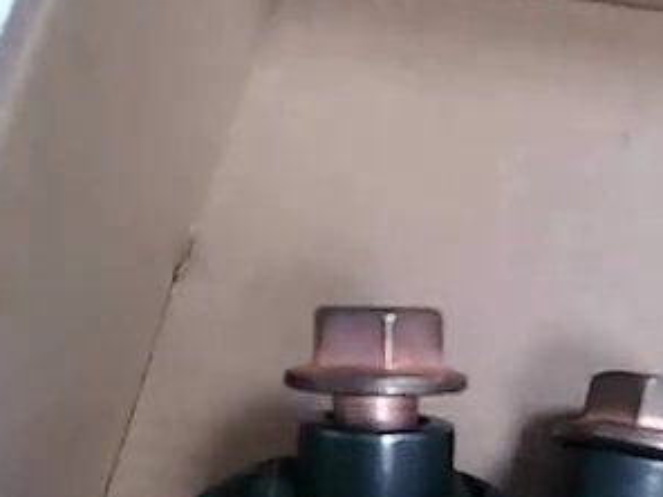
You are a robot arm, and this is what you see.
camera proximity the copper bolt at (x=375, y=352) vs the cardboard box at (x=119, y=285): the copper bolt
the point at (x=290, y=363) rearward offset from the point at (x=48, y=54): 2.9 cm
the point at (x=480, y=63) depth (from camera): 17.0 cm
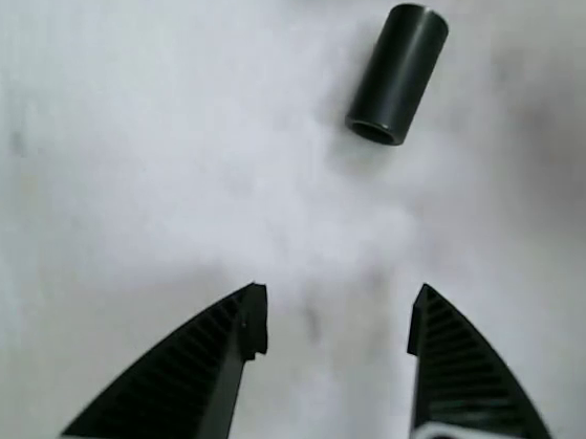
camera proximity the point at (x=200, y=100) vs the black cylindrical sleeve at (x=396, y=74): the black cylindrical sleeve at (x=396, y=74)
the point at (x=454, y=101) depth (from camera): 14.3 cm
